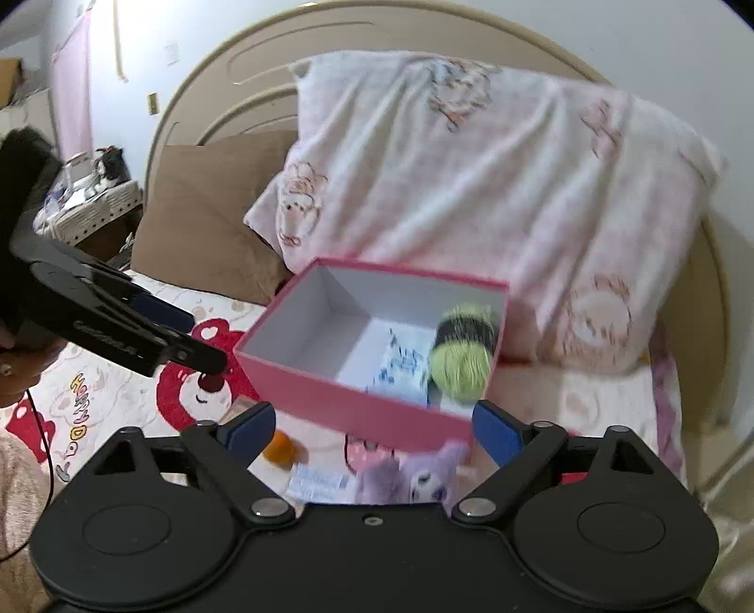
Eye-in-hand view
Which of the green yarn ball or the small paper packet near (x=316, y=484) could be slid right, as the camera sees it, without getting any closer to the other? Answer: The green yarn ball.
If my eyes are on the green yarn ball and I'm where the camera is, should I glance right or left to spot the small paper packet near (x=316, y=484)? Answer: Left.
